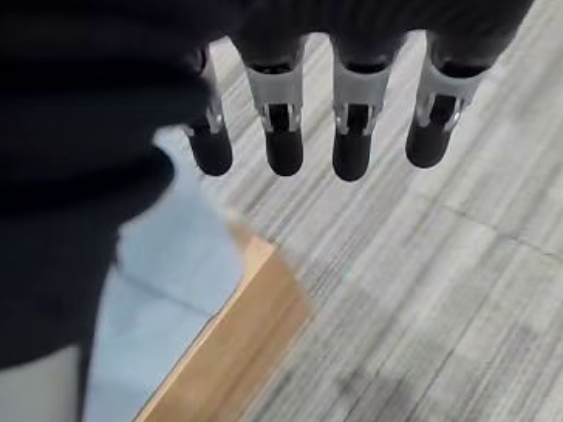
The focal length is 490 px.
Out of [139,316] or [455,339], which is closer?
[139,316]

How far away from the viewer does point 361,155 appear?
24.2 centimetres

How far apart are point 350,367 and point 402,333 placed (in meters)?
0.079

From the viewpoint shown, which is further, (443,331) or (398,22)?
(443,331)

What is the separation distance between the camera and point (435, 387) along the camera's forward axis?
563 mm

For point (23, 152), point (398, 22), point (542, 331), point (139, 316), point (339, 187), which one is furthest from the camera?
point (339, 187)

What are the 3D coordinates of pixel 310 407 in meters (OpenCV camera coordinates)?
(0.036, 0.247, 0.594)

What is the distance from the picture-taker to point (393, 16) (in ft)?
0.235

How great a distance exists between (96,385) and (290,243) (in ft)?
1.296

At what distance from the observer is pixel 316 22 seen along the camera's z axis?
2.88 inches

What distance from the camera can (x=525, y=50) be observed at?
753 millimetres

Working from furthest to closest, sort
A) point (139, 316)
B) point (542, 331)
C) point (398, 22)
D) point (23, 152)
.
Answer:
1. point (542, 331)
2. point (139, 316)
3. point (398, 22)
4. point (23, 152)

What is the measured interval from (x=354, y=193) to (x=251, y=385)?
1.096 ft

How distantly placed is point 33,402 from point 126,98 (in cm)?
9.9

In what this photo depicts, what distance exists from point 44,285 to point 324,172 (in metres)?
0.700

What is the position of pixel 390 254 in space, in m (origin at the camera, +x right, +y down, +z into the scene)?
(0.150, 0.060, 0.659)

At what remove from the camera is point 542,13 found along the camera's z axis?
778 millimetres

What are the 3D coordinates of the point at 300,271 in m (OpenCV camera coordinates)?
(0.028, 0.087, 0.686)

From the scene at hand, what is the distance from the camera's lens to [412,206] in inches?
26.83

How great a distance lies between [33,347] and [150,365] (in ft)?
1.016

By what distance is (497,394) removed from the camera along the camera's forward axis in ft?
1.772

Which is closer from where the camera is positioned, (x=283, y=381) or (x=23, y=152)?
(x=23, y=152)

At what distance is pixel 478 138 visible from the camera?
0.703 meters
